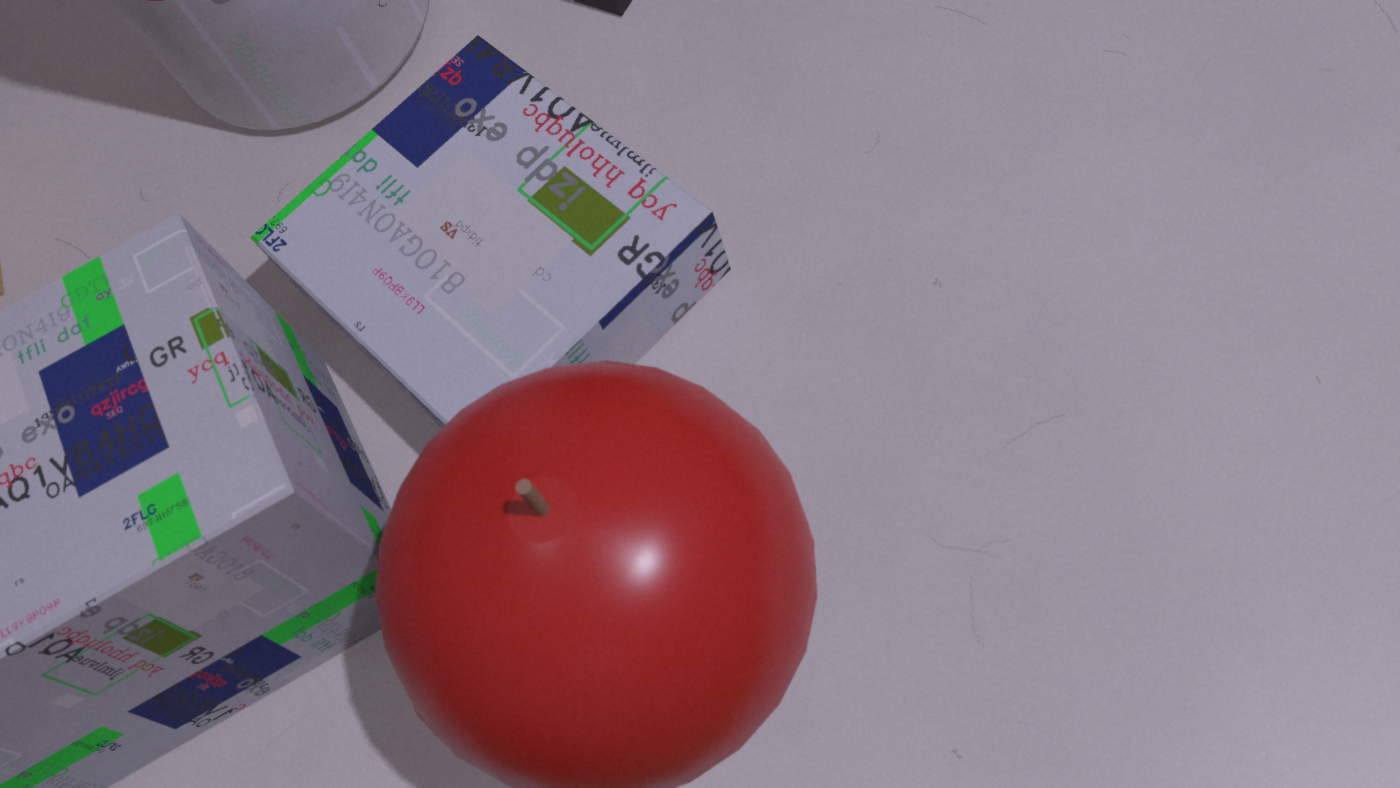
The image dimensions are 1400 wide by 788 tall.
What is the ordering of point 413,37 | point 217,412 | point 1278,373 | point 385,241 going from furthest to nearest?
point 413,37 > point 385,241 > point 1278,373 > point 217,412

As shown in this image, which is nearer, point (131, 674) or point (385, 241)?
point (131, 674)

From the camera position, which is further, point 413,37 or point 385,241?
point 413,37

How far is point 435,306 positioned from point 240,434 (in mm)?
65

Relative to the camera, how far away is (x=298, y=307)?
0.330 meters

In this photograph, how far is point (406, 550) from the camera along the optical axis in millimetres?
222

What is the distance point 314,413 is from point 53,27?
0.624ft

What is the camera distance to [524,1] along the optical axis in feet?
1.180

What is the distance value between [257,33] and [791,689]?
199 millimetres

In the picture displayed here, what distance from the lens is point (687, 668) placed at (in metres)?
0.211

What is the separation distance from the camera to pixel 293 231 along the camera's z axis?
306 mm

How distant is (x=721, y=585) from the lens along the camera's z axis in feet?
0.699

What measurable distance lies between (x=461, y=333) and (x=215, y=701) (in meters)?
0.093

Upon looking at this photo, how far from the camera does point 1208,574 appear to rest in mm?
263

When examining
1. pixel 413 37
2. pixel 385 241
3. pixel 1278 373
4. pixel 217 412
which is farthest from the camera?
pixel 413 37

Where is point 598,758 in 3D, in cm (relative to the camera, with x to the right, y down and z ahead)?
(-1.6, 5.9, 21.5)

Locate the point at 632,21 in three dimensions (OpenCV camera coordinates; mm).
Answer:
(-18, -98, 350)

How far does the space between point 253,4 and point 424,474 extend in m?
0.146

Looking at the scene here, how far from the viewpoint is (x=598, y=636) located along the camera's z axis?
0.680 ft

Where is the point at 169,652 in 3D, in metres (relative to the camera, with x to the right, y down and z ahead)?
(-0.101, 0.049, 0.252)

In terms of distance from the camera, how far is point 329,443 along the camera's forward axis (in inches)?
10.90

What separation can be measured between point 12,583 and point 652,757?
0.116 meters

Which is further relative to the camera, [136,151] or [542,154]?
[136,151]
